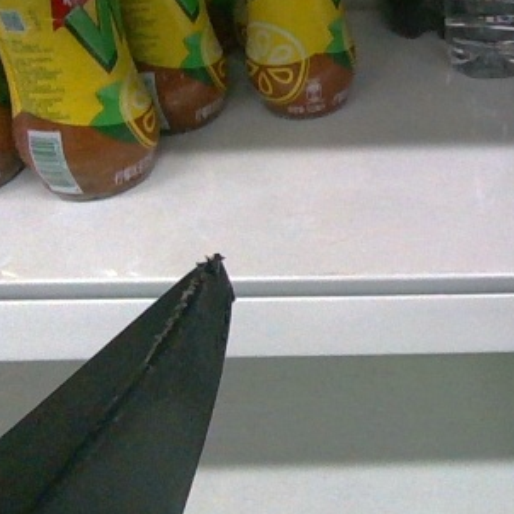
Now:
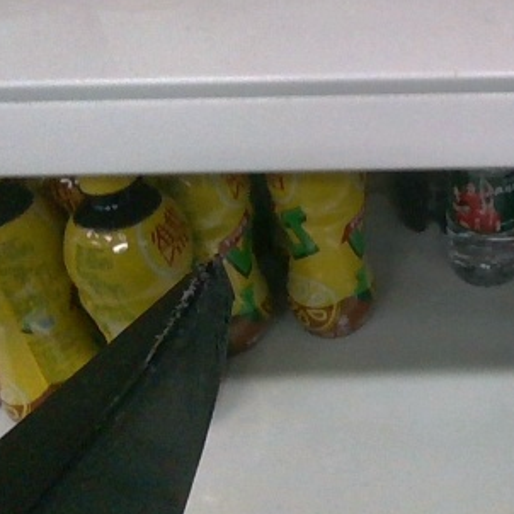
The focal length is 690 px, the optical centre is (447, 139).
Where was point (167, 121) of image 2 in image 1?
out of view
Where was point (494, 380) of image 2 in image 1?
[503, 154]
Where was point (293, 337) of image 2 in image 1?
[252, 121]
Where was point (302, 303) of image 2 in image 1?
[261, 62]
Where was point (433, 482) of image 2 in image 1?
[424, 243]
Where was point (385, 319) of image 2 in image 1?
[367, 104]
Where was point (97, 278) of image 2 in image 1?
out of view
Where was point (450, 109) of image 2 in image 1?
out of view
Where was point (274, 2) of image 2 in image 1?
out of view
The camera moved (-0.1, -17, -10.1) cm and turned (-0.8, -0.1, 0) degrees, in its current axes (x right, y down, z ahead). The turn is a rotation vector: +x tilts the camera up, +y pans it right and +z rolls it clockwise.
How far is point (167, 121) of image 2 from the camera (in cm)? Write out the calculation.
Same point in image 1: out of view, so can't triangulate
Depth ≈ 24.9 cm
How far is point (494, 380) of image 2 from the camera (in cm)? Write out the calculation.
Same point in image 1: (503, 154)
Lens distortion: small
Without the rotation = (503, 154) rotated by (0.8, 0.1, 0) degrees = (504, 144)
Disparity in y = 144 − 380 = -236 px
Pixels from centre = 144 − 139 = 5 px
Depth = (focal length × move down − pixels from centre × move ahead) / disparity = (690 × (-17) − 5 × (-10.1)) / (-236) = (-11730 − (-50.5)) / (-236) = -11679.5 / (-236) = 49.5 cm
